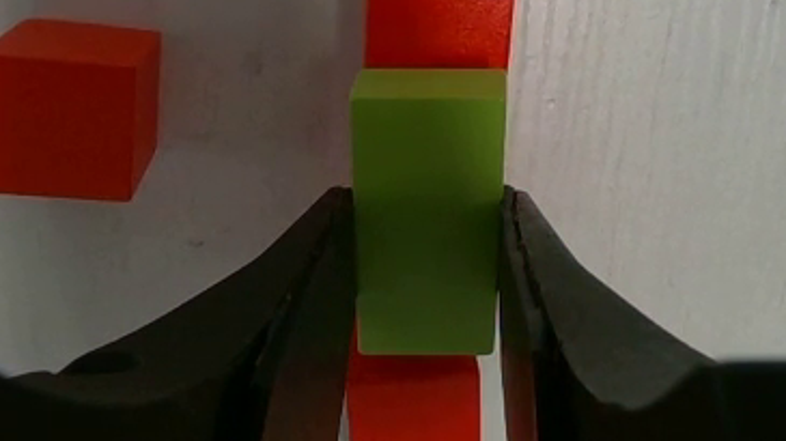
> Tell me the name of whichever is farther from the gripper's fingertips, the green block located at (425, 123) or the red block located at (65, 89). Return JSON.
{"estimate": "red block"}
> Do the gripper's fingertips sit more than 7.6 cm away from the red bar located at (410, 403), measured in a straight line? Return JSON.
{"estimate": false}
